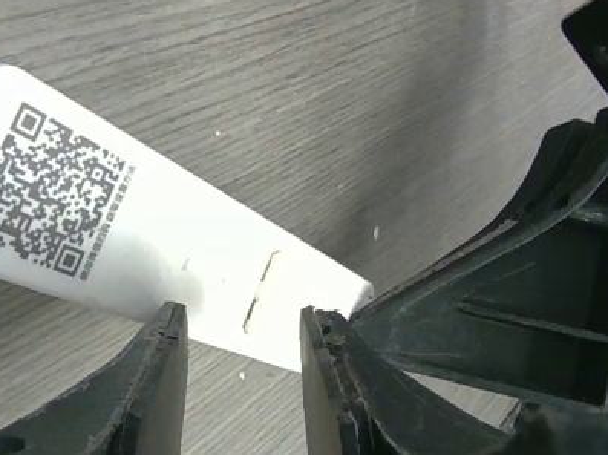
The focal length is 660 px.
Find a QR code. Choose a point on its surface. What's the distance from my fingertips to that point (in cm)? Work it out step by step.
Where the fingertips would meet: at (252, 319), depth ≈ 14.9 cm
QR code: at (43, 212), depth ≈ 12.1 cm
Forward = object depth − fingertip depth = 12.1 − 14.9 = -2.8 cm
Right of the fingertips ≈ -3.8 cm
Down from the fingertips ≈ -2.3 cm
Total distance = √(forward² + right² + down²) = √((-2.8)² + (-3.8)² + (-2.3)²) = 5.3 cm
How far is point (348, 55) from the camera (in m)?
0.219
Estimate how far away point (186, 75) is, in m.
0.168
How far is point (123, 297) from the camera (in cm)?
14.0
